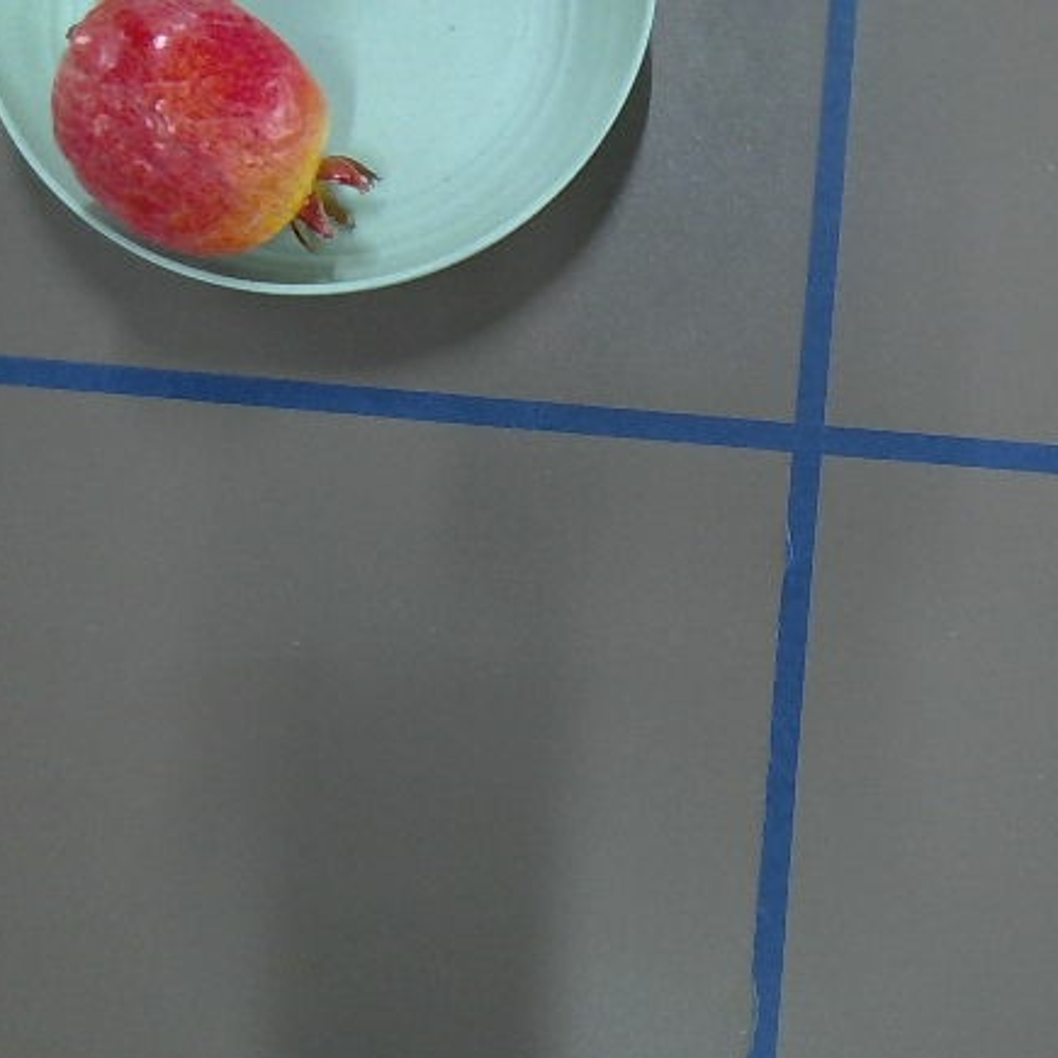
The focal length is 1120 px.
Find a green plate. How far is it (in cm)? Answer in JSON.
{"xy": [480, 103], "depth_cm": 38.8}
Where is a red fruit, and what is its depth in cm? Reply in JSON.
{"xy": [193, 122], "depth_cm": 31.5}
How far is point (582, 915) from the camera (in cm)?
37.9
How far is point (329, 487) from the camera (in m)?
0.388
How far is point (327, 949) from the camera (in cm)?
37.8
